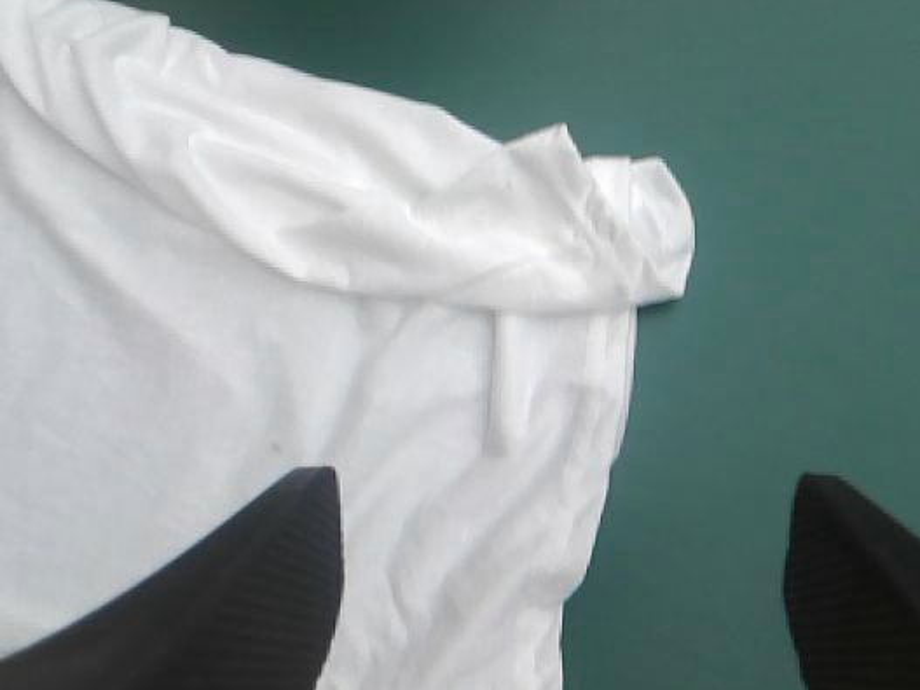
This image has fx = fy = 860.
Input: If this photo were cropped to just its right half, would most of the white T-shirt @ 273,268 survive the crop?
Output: No.
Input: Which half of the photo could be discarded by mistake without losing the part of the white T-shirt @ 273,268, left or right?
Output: Right.
